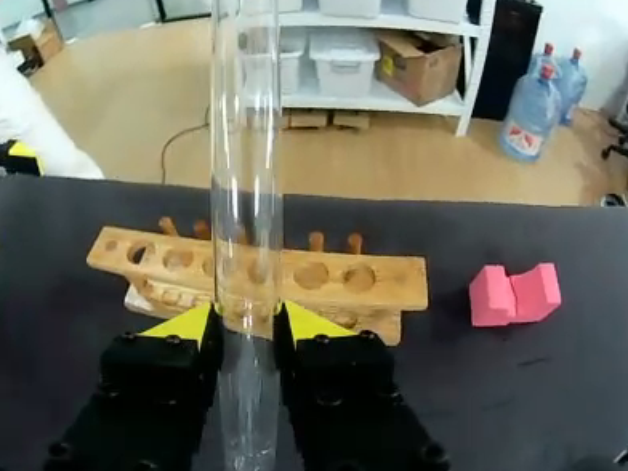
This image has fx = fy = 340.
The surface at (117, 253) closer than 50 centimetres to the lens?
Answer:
Yes
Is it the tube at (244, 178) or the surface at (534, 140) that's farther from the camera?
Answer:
The surface at (534, 140)
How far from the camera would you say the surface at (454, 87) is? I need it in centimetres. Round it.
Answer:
149 centimetres
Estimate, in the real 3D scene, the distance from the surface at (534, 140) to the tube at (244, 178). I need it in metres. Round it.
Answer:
1.70 metres
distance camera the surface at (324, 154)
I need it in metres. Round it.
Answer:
1.50 metres
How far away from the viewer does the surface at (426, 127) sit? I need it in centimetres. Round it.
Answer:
160 centimetres
